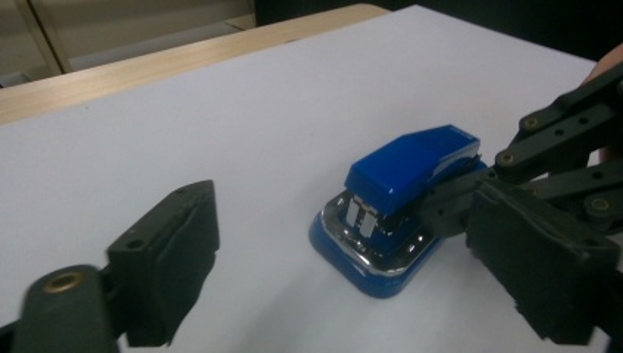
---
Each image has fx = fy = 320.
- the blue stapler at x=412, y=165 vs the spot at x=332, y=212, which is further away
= spot at x=332, y=212
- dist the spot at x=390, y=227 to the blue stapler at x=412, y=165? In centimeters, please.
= 3.2
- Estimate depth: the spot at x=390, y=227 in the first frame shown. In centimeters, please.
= 15.3
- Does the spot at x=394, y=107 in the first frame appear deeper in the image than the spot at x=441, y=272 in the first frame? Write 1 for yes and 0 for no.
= 1
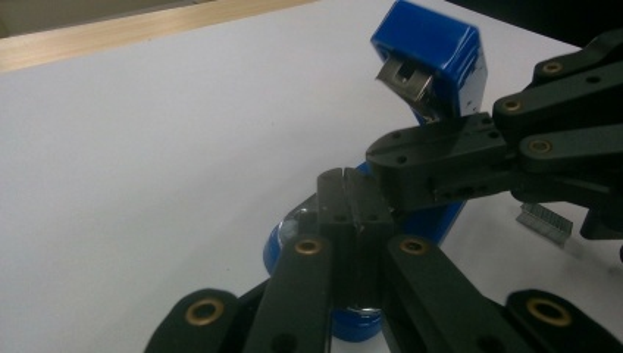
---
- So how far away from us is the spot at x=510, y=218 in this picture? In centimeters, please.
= 17.3
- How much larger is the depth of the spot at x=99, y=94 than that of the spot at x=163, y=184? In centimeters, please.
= 4.0
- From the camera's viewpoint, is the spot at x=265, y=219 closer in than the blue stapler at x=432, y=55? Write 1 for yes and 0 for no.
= 0
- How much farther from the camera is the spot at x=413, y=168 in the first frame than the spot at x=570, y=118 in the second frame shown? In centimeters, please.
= 4.4
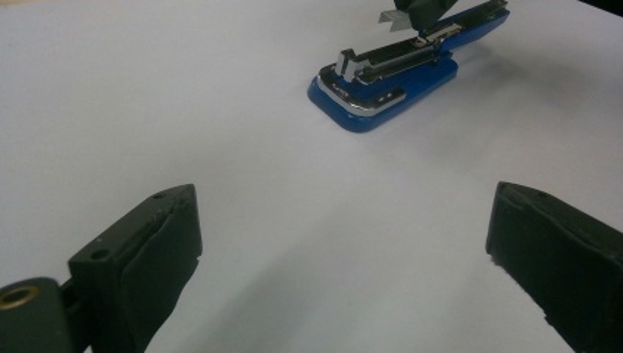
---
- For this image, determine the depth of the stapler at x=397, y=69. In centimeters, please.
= 22.3
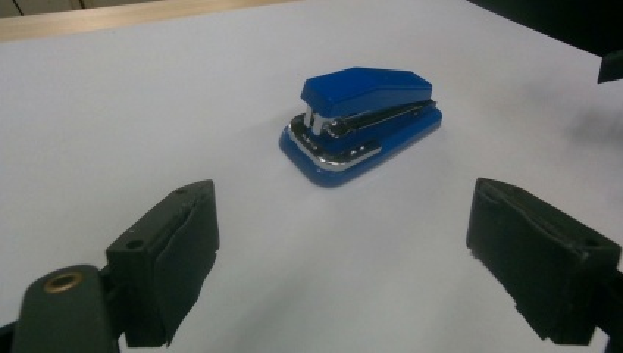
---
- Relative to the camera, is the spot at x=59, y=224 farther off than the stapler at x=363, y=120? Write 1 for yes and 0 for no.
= 0
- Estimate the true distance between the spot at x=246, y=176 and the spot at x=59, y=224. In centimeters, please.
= 9.6
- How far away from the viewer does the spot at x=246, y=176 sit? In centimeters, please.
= 19.6
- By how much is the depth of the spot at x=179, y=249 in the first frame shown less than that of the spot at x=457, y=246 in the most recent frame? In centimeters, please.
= 11.0
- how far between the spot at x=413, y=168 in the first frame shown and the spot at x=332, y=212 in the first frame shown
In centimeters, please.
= 4.9
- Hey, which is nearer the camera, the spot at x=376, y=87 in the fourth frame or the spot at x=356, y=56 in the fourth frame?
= spot at x=376, y=87 in the fourth frame
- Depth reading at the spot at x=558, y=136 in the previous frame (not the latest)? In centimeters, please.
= 24.3
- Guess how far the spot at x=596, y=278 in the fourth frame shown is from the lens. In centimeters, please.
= 6.1
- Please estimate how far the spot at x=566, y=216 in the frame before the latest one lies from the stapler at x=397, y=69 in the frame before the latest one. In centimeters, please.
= 17.6
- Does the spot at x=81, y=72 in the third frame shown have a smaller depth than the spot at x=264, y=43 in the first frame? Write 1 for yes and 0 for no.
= 1
